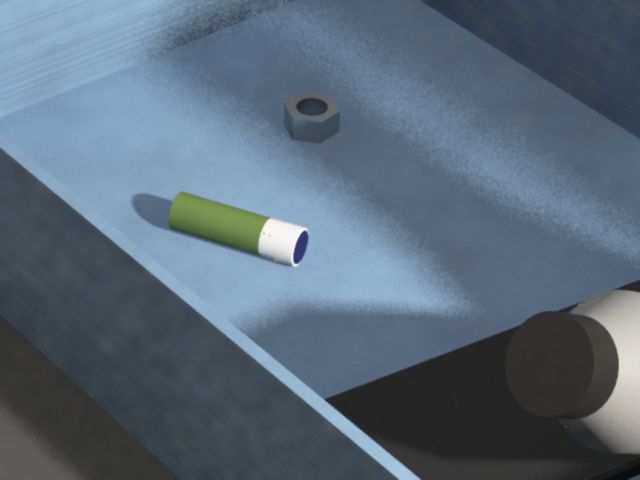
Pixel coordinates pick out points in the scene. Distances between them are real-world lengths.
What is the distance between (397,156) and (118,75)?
0.122m

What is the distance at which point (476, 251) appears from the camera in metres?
0.812

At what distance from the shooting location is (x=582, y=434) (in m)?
0.649

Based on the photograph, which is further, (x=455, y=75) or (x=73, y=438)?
(x=455, y=75)

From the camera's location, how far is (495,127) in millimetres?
876

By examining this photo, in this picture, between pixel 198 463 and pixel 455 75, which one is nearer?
pixel 198 463

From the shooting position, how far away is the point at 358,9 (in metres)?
0.944

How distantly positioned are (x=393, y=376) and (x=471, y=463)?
0.048 metres

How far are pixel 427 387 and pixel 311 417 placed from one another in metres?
0.110

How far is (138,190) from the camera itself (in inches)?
32.88

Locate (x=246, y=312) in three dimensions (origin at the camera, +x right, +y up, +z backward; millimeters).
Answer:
(-26, -25, -779)

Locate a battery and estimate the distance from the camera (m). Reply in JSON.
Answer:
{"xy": [238, 228], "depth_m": 0.799}

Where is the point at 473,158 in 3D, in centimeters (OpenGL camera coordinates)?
(5.9, 3.1, -85.9)

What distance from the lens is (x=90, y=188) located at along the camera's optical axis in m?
0.835

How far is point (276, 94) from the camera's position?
89.0 cm

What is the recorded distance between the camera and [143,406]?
0.717 metres

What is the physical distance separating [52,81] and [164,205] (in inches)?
3.39

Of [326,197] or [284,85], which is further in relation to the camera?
[284,85]
